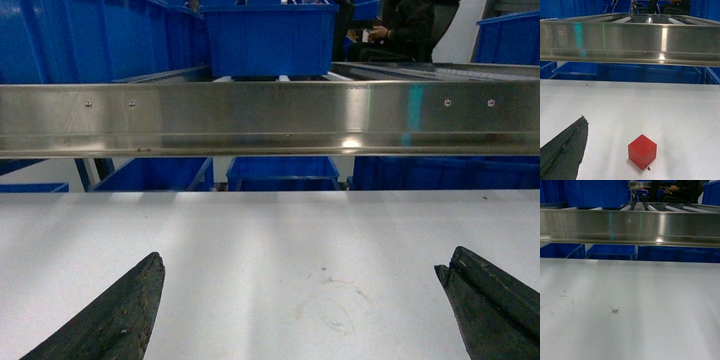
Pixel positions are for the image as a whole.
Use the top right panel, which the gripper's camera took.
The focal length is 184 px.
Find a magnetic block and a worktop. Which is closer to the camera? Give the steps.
Magnetic block: at (642, 151), depth ≈ 29.1 cm
Worktop: at (688, 107), depth ≈ 44.8 cm
Depths: 29.1 < 44.8
Closer to the camera: magnetic block
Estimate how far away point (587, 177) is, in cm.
28.7
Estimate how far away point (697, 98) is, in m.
0.48
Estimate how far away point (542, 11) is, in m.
0.90
